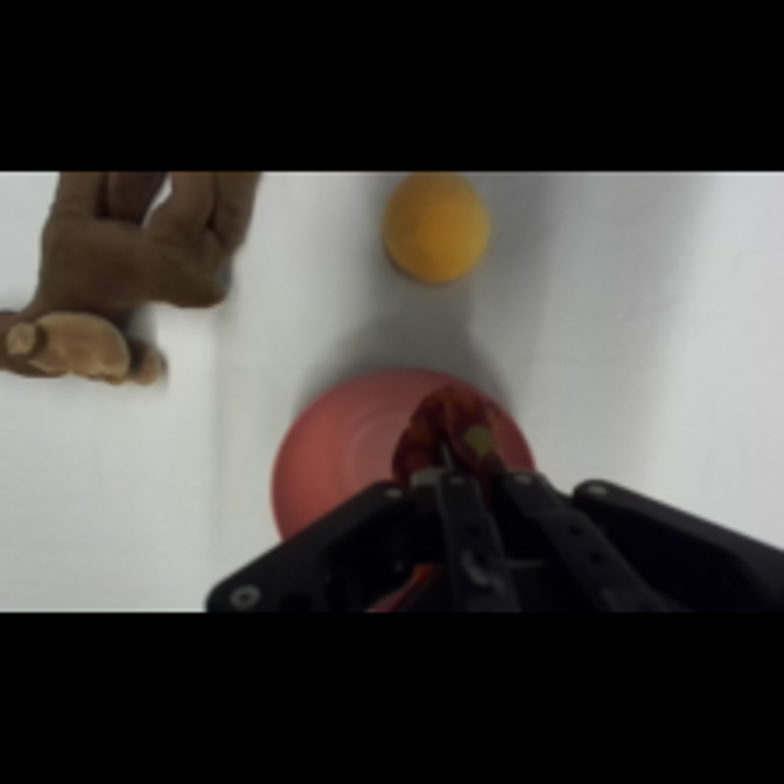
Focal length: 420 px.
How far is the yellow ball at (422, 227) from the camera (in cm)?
25.1
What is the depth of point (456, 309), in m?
0.311
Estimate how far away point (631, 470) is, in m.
0.337
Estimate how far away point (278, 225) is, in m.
0.300
